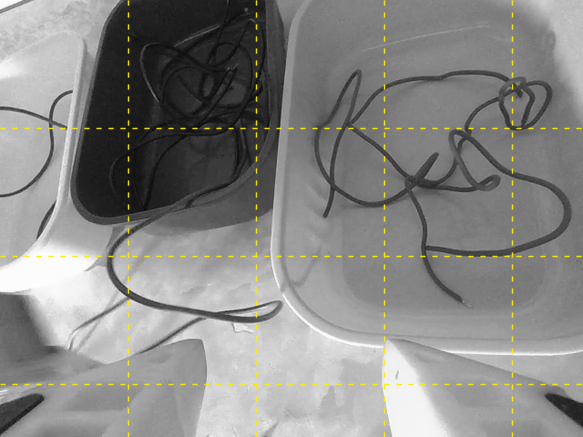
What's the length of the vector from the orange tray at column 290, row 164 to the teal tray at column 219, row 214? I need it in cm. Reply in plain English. The distance is about 6.4 cm.
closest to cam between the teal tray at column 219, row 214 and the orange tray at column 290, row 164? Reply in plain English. Going with the orange tray.
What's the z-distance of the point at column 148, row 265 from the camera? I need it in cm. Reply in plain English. Roughly 29.3 cm from the viewpoint.
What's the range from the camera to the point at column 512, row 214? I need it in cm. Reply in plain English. The point at column 512, row 214 sits about 21.1 cm away.
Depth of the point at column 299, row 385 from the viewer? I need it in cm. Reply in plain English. The camera is 22.1 cm from the point at column 299, row 385.
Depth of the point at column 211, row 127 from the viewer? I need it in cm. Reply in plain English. Its depth is about 32.0 cm.
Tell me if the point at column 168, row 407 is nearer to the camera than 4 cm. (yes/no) no
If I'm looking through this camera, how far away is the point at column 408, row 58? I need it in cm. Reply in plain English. Close to 27.3 cm.
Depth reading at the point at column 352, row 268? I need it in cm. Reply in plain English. 23.2 cm, roughly.
